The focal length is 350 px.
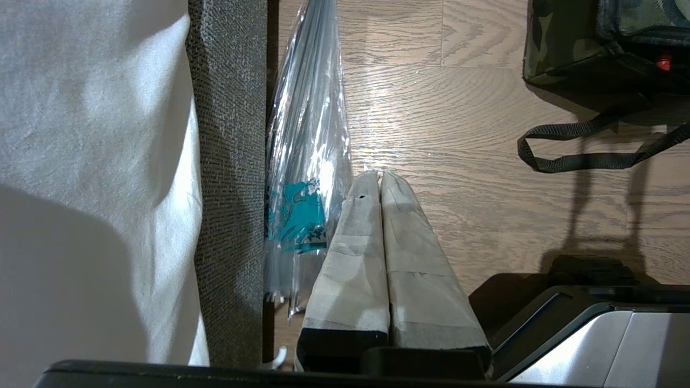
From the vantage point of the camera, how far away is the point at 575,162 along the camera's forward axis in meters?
0.556

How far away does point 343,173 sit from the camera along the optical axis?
545 mm

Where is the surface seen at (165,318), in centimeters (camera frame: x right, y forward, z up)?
(-10.6, 20.6, -7.0)

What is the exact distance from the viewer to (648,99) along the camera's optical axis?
44.7cm

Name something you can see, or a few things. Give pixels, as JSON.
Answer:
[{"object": "clear plastic bag", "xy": [304, 161]}]

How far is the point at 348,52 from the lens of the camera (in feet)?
1.859

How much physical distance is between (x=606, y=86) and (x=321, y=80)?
399 millimetres

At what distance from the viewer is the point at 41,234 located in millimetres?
138

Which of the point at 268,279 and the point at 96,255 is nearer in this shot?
the point at 96,255

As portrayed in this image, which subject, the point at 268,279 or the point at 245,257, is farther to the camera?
the point at 268,279

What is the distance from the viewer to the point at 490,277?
57.4cm

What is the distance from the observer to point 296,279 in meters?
0.478

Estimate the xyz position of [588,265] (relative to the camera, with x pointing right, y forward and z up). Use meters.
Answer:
(0.349, 0.496, -0.093)

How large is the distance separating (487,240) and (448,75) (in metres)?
0.276

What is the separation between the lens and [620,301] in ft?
1.090

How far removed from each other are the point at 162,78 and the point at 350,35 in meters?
0.425

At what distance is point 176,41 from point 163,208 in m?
0.107

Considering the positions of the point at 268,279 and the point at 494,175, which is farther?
the point at 494,175
